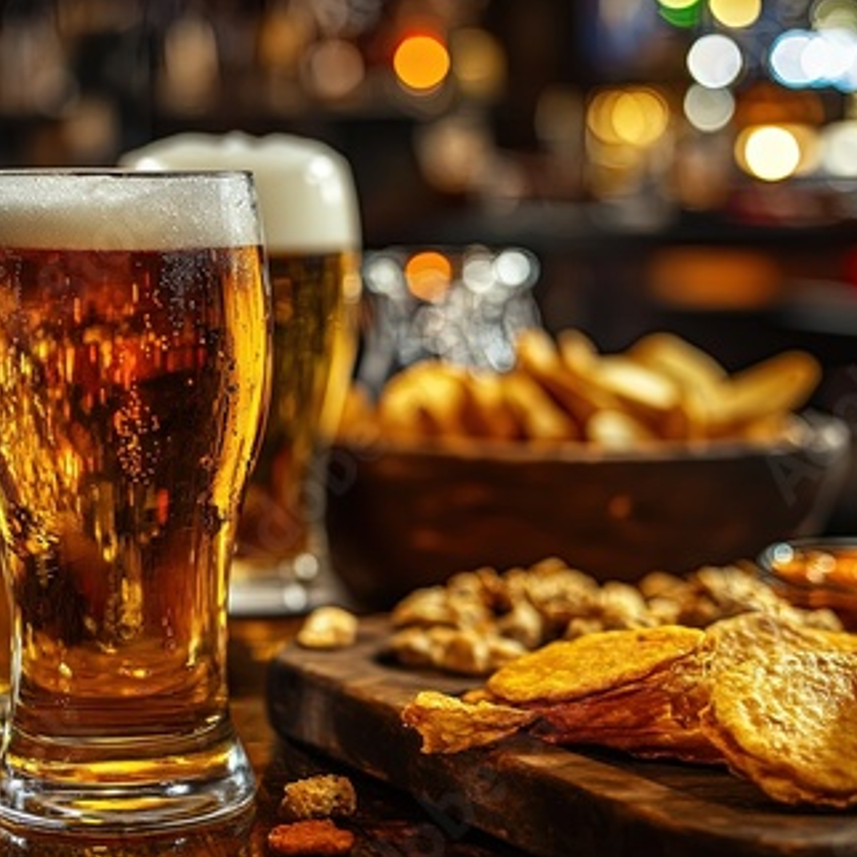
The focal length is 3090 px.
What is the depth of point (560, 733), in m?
0.749
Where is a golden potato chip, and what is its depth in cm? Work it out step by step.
Position in the image: (589, 664)
Opposite edges: (488, 687), (701, 637)
Size in pixels = sqrt((701 - 488)**2 + (687 - 637)**2) = 219 px
Actual size ~ 5.3 cm
Depth = focal length * actual size / size in pixels = 3090 * 5.3 / 219 = 74.8 cm
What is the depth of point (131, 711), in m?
0.750
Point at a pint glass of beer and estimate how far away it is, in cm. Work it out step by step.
Position in the image: (113, 480)
Opposite edges: (102, 171), (129, 831)
Size in pixels = sqrt((129 - 102)**2 + (831 - 171)**2) = 661 px
Actual size ~ 15.9 cm
Depth = focal length * actual size / size in pixels = 3090 * 15.9 / 661 = 74.3 cm
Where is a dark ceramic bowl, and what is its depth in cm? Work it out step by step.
Position in the image: (573, 504)
Opposite edges: (328, 525), (839, 488)
Size in pixels = sqrt((839 - 328)**2 + (525 - 488)**2) = 512 px
Actual size ~ 17.2 cm
Depth = focal length * actual size / size in pixels = 3090 * 17.2 / 512 = 103.8 cm
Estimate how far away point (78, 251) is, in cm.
73.3
